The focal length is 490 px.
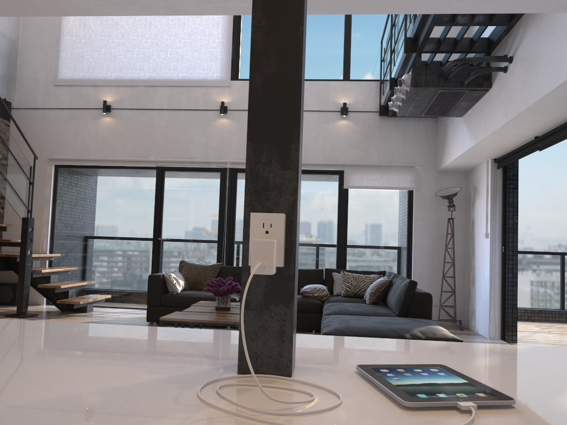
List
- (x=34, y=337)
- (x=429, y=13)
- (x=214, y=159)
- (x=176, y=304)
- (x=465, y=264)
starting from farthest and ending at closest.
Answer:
1. (x=214, y=159)
2. (x=465, y=264)
3. (x=176, y=304)
4. (x=429, y=13)
5. (x=34, y=337)

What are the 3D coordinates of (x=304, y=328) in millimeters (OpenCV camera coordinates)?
(232, 1213, 5492)

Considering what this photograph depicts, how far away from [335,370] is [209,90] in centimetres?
655

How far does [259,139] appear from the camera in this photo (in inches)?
36.2

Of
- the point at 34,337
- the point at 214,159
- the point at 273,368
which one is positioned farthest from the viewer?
the point at 214,159

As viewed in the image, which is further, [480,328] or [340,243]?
[340,243]

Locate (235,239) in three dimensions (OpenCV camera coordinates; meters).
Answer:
(-0.68, 0.28, 6.95)

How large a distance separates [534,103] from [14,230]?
6.84 m

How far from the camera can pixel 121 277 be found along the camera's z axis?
704cm

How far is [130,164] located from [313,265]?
2978 mm

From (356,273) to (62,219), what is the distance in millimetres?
4315

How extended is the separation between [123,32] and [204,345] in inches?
279

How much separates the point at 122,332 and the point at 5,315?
18.0 ft

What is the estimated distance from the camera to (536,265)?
7.56 meters

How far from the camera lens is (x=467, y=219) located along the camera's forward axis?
6.55 meters

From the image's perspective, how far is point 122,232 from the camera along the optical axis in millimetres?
7078

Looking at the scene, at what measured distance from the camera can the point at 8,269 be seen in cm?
659

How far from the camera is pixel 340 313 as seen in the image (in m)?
4.57

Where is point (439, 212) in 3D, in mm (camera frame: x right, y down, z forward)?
(2110, -99, 6645)

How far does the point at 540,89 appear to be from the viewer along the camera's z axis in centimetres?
344

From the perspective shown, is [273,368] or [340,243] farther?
[340,243]

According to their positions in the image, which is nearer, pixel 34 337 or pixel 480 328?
pixel 34 337

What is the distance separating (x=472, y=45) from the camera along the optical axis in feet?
14.5
